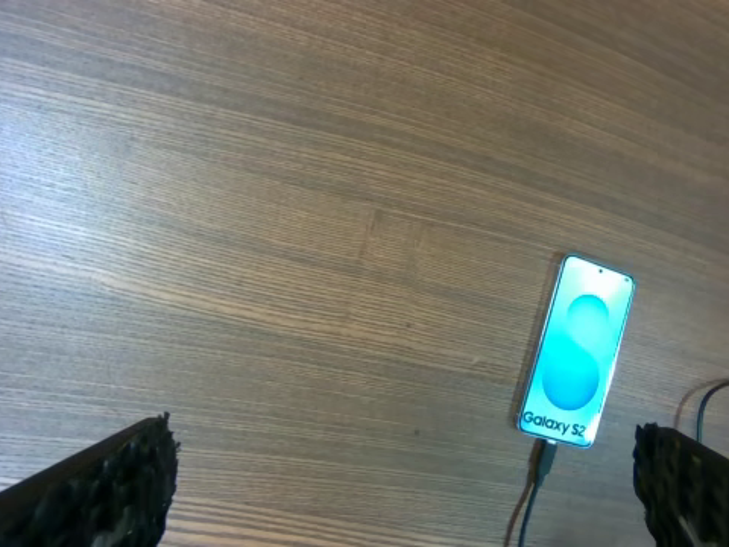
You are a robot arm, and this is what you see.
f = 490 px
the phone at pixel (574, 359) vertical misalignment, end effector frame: 16 centimetres down
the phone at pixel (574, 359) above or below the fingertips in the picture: above
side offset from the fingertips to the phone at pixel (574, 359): 13 centimetres right
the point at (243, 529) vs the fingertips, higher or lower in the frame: lower
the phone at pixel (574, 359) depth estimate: 39 centimetres
